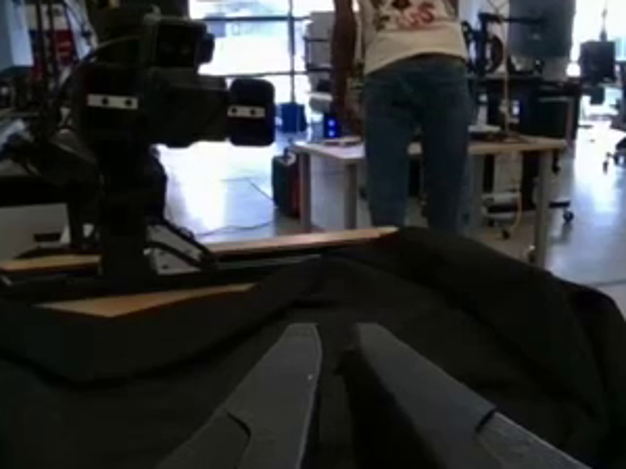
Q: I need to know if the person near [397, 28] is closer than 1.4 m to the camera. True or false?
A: False
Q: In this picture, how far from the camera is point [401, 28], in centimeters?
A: It's roughly 259.1 cm from the lens.
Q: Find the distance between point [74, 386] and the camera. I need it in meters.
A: That's 0.379 m.
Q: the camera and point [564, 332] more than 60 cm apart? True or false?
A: False
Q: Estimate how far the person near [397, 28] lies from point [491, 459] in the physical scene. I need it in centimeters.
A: They're about 267.0 cm apart.
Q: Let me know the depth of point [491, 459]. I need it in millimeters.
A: 65 mm.
